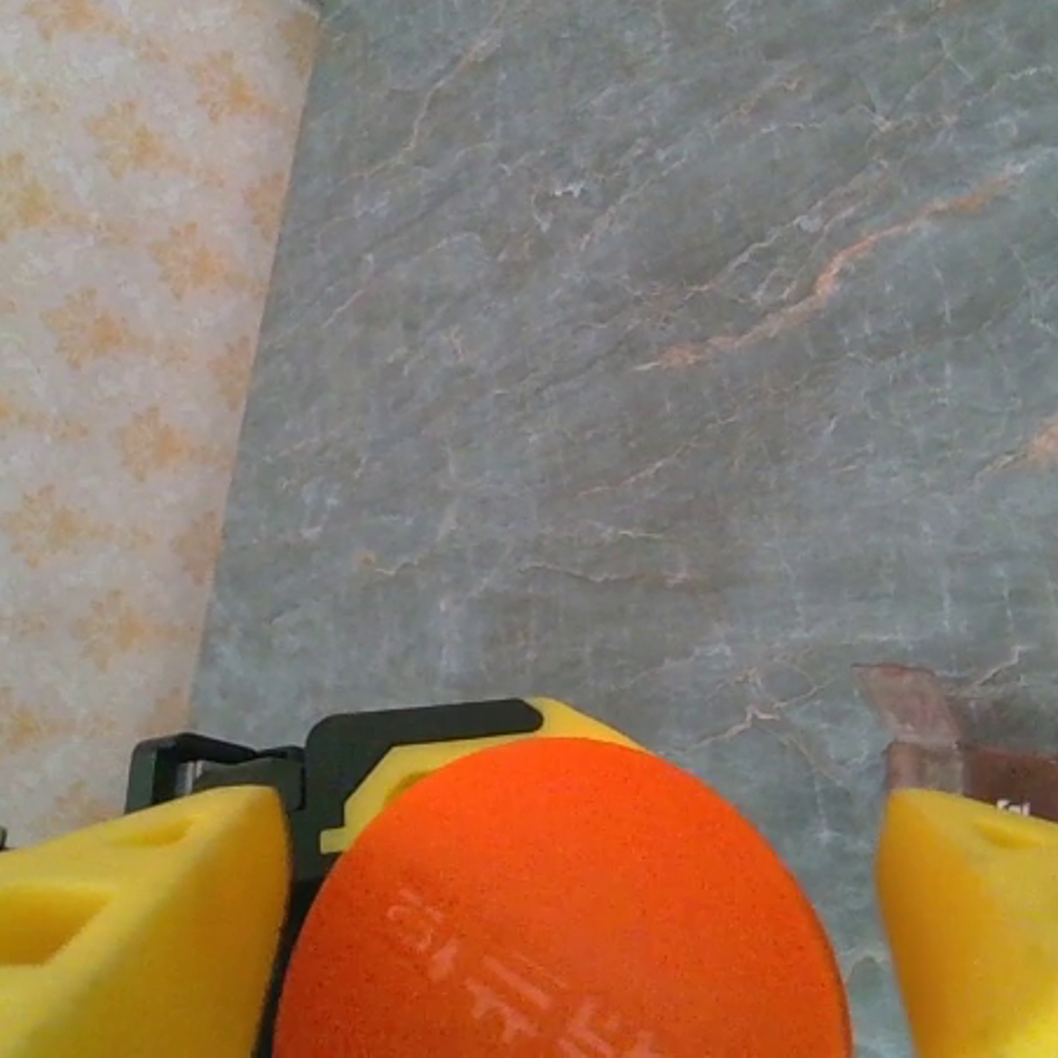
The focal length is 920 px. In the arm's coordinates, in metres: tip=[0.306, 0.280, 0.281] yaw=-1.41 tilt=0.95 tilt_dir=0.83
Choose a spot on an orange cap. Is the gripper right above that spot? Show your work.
Orange cap: pixel (558, 895)
Spot straight below the gripper: (584, 832)
Gap right in the picture ≈ 0.004 m
Gap up in the picture ≈ -0.004 m
Picture right, in the arm's axes = (cos(yaw), sin(yaw)) = (cos(-1.41), sin(-1.41)) = (0.160, -0.987)
Picture up, in the arm's axes = (-sin(yaw), cos(yaw)) = (0.987, 0.160)
Move = gap right × picture right + gap up × picture up = 0.004 × (0.160, -0.987) + (-0.004) × (0.987, 0.160) = (-0.003, -0.005) m
New position = tip + move = (0.306, 0.280) + (-0.003, -0.005) = (0.303, 0.275) m
Length of the move = √((-0.003)² + (-0.005)²) = 0.006 m
Lined up (within 0.02 m)? 0.006 < 0.02, so yes
